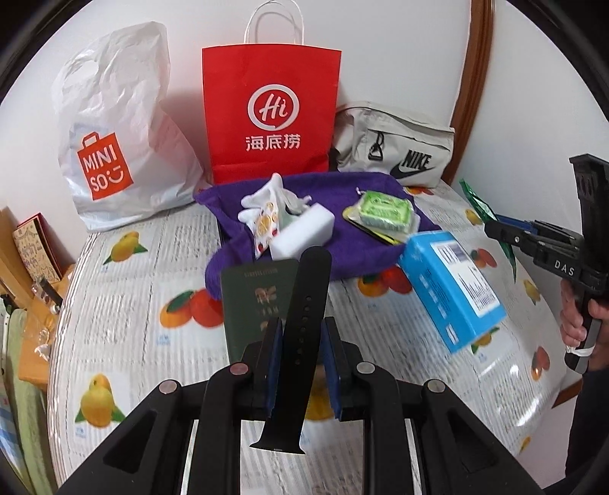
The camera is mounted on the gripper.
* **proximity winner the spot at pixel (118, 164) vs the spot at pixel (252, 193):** the spot at pixel (118, 164)
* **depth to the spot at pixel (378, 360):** 23 cm
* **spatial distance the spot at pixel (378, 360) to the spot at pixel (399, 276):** 13 cm
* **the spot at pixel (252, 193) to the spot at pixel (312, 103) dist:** 19 cm
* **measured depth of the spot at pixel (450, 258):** 26 cm
